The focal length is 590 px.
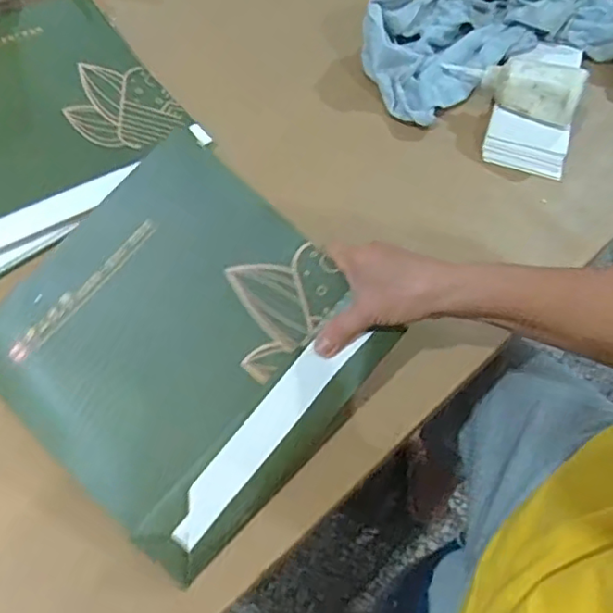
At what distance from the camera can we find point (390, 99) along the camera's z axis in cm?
72.1

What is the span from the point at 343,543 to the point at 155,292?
807 millimetres

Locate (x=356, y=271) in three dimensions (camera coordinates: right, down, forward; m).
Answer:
(0.039, -0.028, 0.477)

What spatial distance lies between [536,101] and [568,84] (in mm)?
36

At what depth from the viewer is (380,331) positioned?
19.34 inches

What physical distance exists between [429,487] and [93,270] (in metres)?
0.84

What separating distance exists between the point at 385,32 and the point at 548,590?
0.66 metres

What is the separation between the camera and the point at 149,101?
671mm

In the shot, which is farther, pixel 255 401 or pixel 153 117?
pixel 153 117

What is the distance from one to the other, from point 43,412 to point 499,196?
0.52 metres

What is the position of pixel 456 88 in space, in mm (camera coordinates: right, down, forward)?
(190, -278, 748)

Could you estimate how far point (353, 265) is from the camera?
0.48 metres

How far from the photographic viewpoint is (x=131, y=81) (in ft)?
2.25

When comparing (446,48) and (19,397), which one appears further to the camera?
(446,48)

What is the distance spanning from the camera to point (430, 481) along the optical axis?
1138mm

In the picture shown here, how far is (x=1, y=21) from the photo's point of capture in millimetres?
707

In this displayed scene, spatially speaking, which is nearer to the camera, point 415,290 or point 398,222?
point 415,290

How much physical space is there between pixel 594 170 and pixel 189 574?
620mm

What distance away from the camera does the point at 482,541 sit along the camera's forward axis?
0.55m

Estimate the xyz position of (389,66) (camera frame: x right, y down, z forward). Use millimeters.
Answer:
(104, -303, 735)

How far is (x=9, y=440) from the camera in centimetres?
48.9

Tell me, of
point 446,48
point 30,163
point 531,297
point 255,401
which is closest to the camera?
point 531,297

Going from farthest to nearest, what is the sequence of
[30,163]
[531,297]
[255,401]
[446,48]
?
[446,48] > [30,163] > [255,401] > [531,297]
